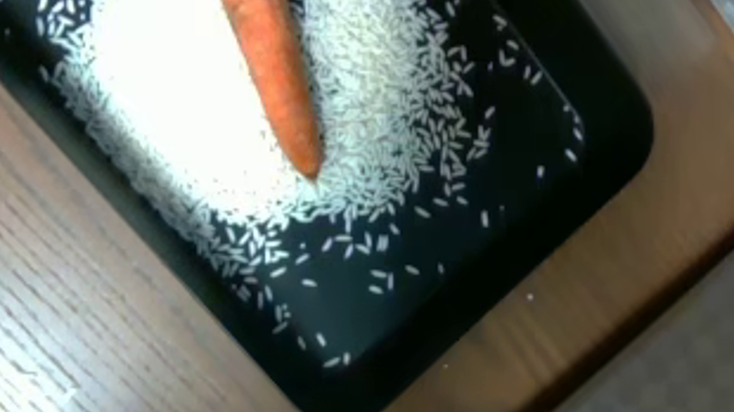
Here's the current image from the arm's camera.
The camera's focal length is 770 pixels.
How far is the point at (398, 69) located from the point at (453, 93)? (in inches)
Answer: Roughly 1.0 in
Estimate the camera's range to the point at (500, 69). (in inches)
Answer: Roughly 13.3 in
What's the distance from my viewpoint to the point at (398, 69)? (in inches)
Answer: Roughly 12.9 in
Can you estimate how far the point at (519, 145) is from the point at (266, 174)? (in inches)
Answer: Roughly 4.4 in
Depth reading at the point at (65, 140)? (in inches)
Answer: Roughly 11.6 in
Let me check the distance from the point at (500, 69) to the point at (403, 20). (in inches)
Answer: Roughly 1.9 in
